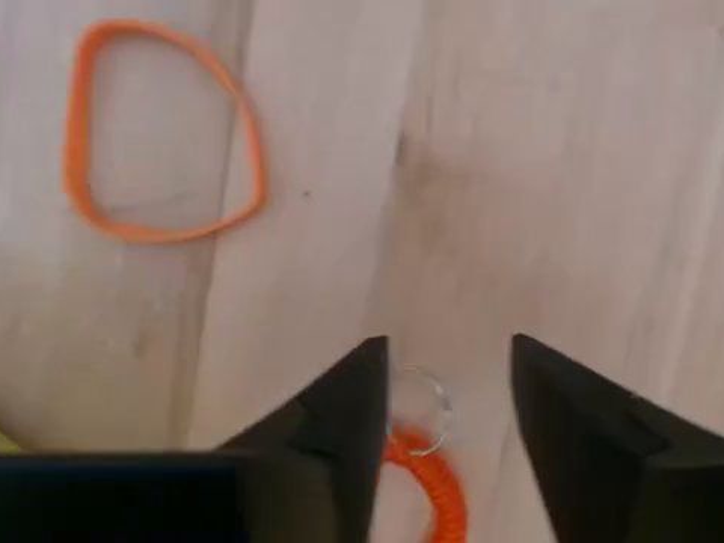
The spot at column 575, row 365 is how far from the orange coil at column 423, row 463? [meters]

roughly 0.073 m

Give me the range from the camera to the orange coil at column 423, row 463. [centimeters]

roughly 14.2 cm

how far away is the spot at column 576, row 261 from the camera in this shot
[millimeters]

roughly 134 mm

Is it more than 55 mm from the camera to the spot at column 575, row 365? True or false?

true

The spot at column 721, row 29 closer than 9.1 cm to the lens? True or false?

false

